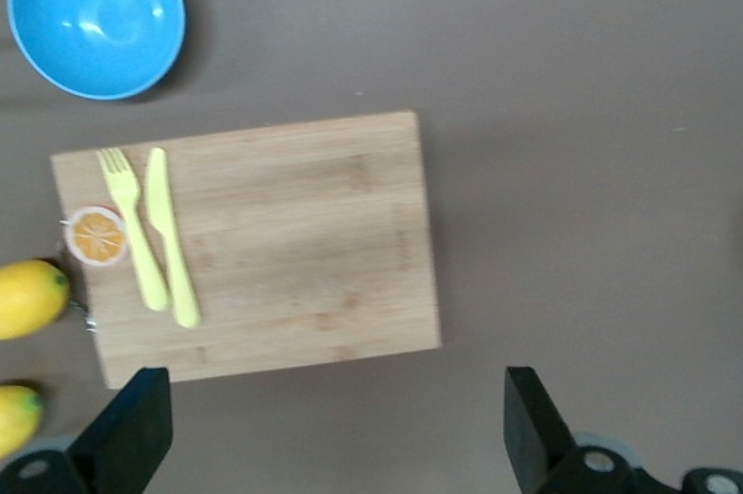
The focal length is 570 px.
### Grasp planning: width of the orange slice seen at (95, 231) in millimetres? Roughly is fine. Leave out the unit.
55

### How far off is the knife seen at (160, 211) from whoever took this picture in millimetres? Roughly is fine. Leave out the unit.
515

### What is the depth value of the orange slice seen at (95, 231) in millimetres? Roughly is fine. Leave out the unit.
516

